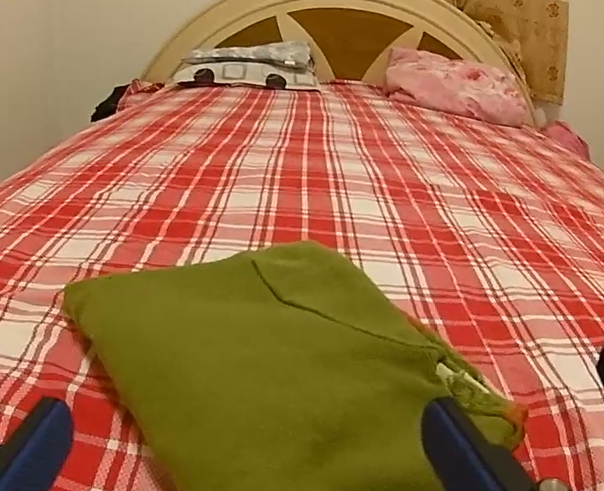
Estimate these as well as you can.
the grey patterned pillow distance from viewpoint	1.561 m
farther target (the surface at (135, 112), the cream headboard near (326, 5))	the cream headboard near (326, 5)
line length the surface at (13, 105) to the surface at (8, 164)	0.274 m
